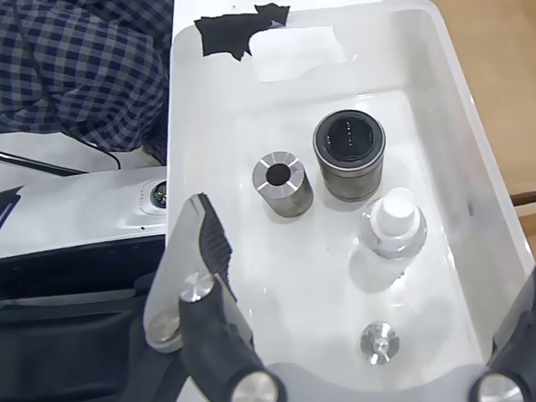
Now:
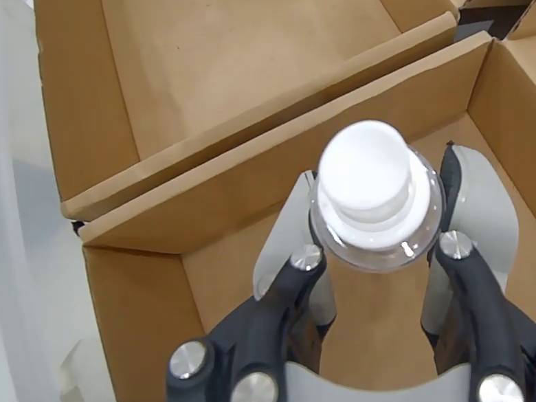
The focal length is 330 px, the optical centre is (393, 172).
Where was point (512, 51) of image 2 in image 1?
out of view
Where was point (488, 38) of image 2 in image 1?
out of view
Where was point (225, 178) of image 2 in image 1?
out of view
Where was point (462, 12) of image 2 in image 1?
out of view
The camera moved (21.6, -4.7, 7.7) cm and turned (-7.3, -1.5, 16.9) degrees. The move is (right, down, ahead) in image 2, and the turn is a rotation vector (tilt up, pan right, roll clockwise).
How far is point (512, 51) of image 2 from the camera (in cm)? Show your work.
Same point in image 1: out of view, so can't triangulate
Estimated depth ~ 15.1 cm
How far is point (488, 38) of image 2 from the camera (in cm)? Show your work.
Same point in image 1: out of view, so can't triangulate
Estimated depth ~ 15.2 cm
